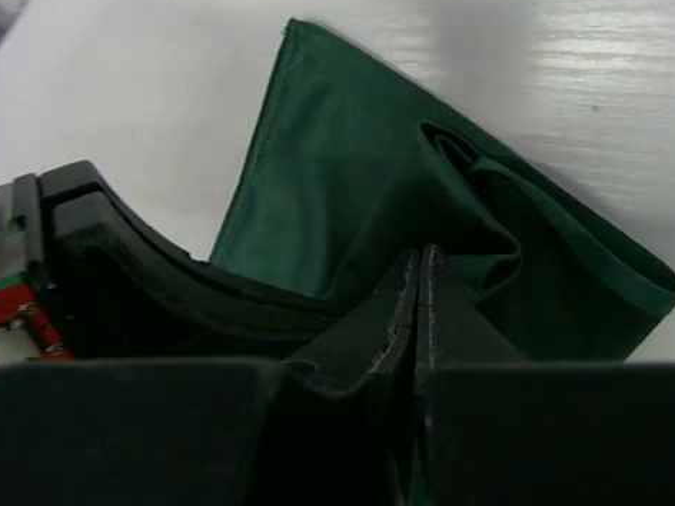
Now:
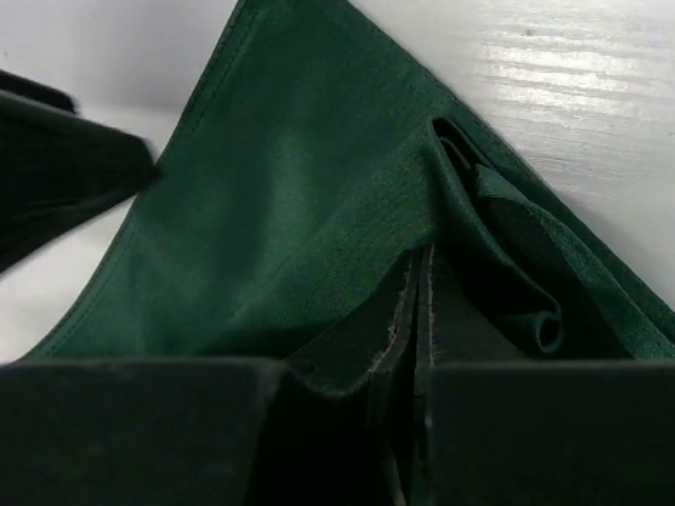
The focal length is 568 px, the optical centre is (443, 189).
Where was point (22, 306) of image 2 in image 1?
hidden
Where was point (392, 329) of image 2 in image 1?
on the gripper
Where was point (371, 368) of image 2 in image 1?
on the gripper
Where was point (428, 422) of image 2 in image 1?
on the gripper
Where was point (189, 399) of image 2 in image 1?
on the gripper
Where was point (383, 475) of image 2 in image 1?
on the gripper
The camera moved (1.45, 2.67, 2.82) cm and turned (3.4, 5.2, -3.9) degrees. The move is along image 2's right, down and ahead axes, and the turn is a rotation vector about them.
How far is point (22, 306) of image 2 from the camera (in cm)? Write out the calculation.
Same point in image 1: hidden, so can't triangulate
Depth by eye ~ 24.7 cm
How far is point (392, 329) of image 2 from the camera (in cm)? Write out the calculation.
Same point in image 1: it moves with the camera, so can't triangulate
Depth by eye ~ 9.2 cm
